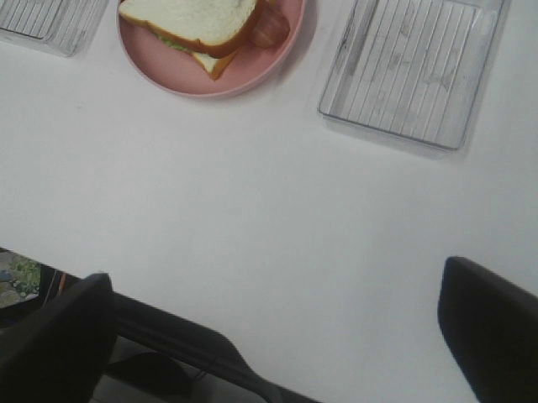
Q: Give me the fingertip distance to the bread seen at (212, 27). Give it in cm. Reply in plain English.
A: Measured from the fingertips, the bread seen at (212, 27) is 35.3 cm away.
